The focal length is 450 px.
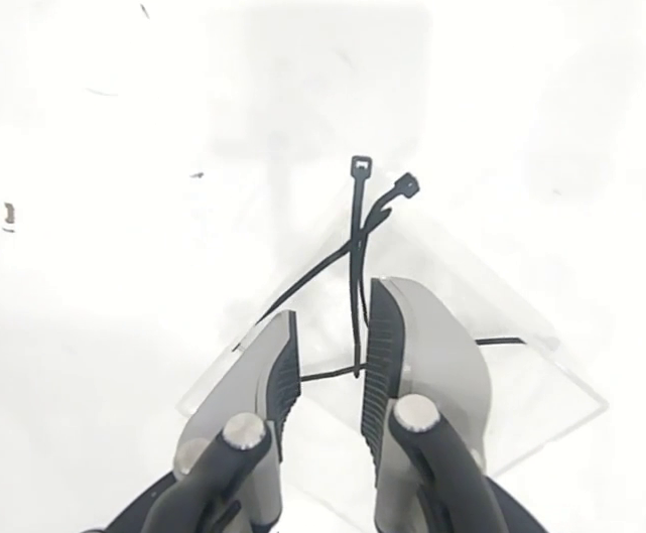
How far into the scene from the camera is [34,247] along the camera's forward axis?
0.17 meters

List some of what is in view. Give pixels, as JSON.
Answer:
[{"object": "flat clear tray", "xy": [532, 394]}]

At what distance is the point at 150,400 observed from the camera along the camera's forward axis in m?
0.20

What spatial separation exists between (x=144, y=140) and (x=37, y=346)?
0.11 meters

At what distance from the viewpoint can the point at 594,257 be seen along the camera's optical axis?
149 millimetres

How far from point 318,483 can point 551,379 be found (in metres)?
0.11

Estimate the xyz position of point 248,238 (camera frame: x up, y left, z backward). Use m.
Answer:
(0.009, 0.027, -0.163)

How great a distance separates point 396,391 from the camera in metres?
0.09

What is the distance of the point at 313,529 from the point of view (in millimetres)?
216

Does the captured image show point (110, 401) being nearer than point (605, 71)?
No

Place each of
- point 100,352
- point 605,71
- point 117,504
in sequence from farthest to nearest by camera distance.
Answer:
point 117,504
point 100,352
point 605,71

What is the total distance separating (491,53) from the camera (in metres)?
0.13

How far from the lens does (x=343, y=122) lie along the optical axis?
0.14m

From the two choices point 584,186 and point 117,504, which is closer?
point 584,186

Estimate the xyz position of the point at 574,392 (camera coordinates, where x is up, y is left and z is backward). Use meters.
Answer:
(-0.050, -0.098, -0.168)

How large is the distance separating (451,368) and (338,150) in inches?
3.23

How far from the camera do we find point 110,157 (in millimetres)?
158

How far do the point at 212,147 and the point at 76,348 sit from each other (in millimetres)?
109
